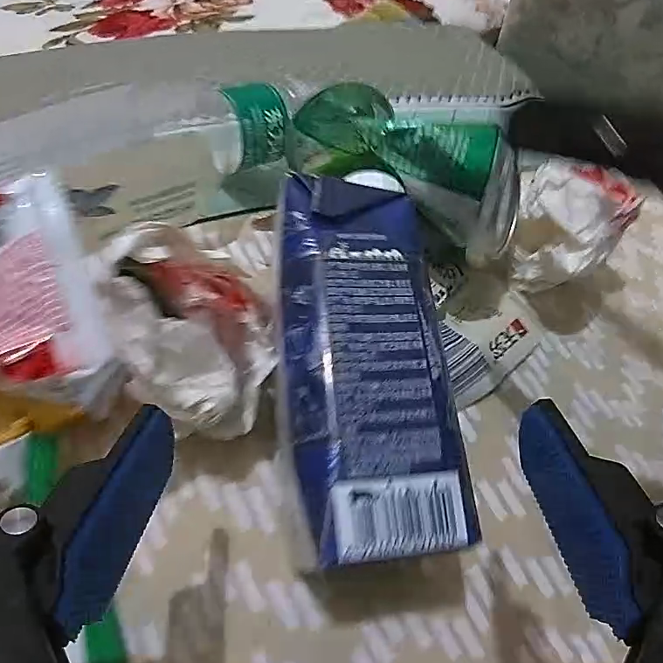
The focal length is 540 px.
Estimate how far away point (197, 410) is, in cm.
14.7
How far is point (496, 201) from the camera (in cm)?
19.3
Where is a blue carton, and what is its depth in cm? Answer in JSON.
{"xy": [365, 409], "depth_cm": 13.5}
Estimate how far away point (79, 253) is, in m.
0.152
